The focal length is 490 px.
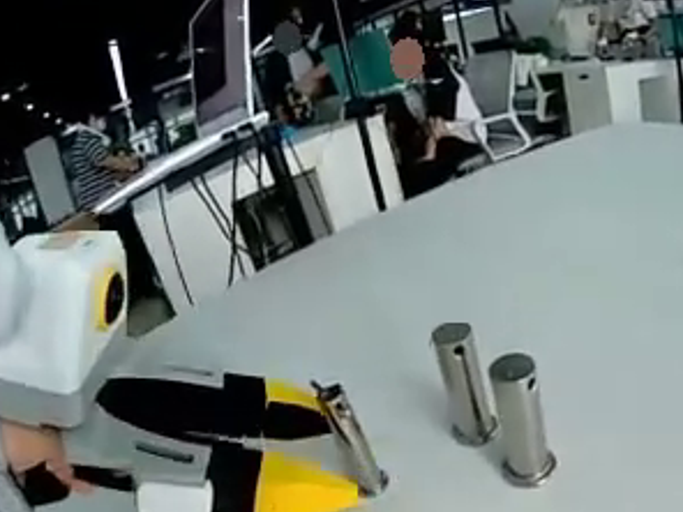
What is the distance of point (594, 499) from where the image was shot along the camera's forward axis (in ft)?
0.568

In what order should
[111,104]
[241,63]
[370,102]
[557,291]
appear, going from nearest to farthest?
[557,291], [241,63], [370,102], [111,104]

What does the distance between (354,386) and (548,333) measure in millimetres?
136

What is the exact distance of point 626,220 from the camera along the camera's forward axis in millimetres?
431

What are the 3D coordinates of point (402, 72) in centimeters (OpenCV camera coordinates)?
(20.1, -70.8, 177.8)

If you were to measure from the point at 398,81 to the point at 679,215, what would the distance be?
148.7cm

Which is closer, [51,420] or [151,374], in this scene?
[51,420]

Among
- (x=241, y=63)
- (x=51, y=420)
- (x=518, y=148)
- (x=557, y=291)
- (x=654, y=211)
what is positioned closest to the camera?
(x=51, y=420)

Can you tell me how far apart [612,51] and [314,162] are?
3.316 metres

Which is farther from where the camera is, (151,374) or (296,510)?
(151,374)

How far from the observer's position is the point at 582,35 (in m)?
3.806

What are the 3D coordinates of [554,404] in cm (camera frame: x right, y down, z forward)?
(11.5, 8.0, 23.8)

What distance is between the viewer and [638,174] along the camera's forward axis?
558mm

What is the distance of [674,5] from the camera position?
9.934ft

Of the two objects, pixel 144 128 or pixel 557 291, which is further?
pixel 144 128

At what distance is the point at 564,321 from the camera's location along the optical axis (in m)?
0.307

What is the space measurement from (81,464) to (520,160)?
0.753 m

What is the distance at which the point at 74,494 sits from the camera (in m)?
0.303

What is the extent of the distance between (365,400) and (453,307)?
0.115 meters

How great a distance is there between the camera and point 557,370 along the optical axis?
26.3 cm

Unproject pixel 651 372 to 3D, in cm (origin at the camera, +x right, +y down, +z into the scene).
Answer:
(17.5, 6.3, 23.1)

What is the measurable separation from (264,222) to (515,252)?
7.404 ft

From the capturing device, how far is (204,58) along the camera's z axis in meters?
0.815
